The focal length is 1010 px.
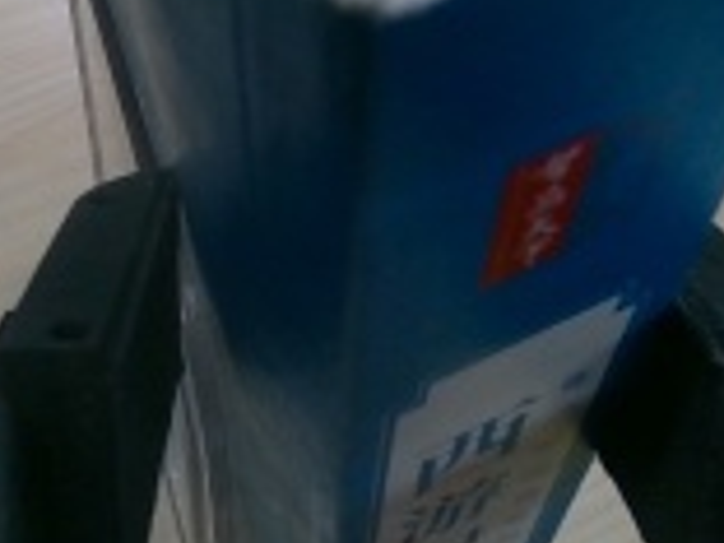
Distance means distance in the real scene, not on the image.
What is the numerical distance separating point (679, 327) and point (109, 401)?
0.04 metres

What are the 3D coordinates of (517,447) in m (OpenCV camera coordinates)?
(0.013, 0.015, 0.090)

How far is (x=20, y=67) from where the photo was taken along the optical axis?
33.7 cm

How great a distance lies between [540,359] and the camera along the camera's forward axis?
78 millimetres

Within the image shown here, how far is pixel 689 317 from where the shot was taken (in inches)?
3.25

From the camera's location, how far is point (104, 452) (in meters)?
0.07

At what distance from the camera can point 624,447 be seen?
9.3 cm

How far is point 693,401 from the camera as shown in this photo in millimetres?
82

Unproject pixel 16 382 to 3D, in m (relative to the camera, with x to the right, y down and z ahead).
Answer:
(-0.025, 0.008, 0.072)

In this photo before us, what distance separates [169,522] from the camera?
0.871 feet

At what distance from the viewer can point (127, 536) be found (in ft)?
0.26

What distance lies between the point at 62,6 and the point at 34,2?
0.01 m

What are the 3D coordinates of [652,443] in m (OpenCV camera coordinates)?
(0.024, 0.014, 0.088)

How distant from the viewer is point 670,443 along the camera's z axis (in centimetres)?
8.5
